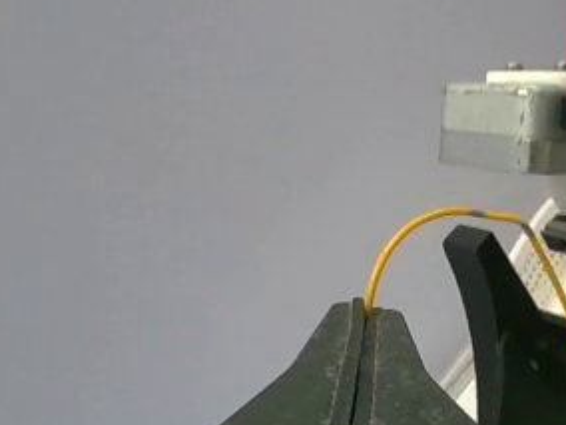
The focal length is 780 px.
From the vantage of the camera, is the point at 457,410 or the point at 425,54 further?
the point at 425,54

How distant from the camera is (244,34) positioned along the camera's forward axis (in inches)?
28.96

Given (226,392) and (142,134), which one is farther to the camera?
(226,392)

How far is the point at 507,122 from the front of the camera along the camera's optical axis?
200 mm

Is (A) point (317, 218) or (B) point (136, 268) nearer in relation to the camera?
(B) point (136, 268)

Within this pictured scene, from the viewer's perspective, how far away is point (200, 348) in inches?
29.59

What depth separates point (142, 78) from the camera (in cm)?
69.1

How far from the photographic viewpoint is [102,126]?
67.9 cm

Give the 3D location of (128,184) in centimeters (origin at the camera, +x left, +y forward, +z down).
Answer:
(13.0, 69.7, -2.3)

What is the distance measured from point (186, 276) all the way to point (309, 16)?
276 mm

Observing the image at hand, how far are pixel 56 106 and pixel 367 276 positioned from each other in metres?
0.364

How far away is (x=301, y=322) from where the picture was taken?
808 mm

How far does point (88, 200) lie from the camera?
68.1 centimetres

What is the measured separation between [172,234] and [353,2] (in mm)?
296

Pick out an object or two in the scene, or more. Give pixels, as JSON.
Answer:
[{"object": "yellow-orange strand", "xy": [433, 218]}]

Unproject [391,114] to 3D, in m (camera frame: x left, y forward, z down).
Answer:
(-0.118, 0.838, -0.105)

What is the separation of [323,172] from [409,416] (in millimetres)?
715

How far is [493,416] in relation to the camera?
272 millimetres
